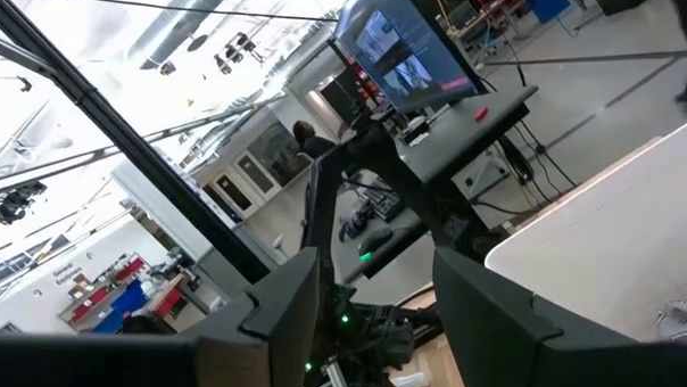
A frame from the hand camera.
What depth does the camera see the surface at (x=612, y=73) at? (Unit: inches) 118.9 in.
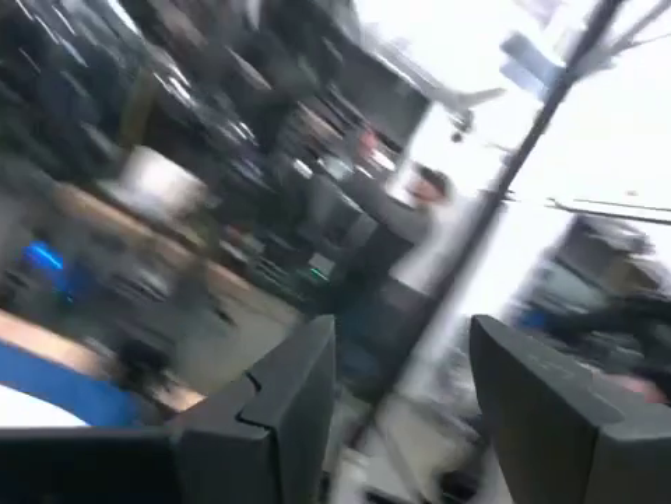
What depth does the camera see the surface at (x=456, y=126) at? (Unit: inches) 137.3 in.
